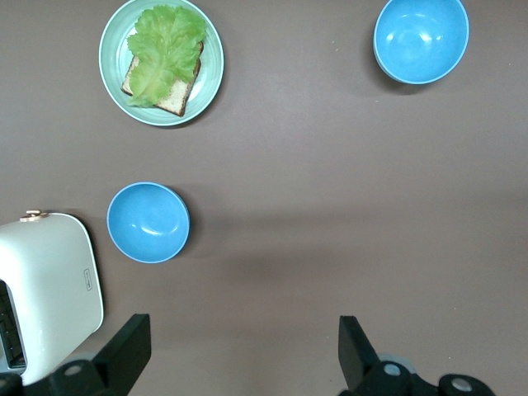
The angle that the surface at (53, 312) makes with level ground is 88 deg.
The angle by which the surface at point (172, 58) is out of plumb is 87 deg.
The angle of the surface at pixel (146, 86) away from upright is 68 deg.
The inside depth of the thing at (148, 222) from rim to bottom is 4.1 centimetres.
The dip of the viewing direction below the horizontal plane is 80 deg.
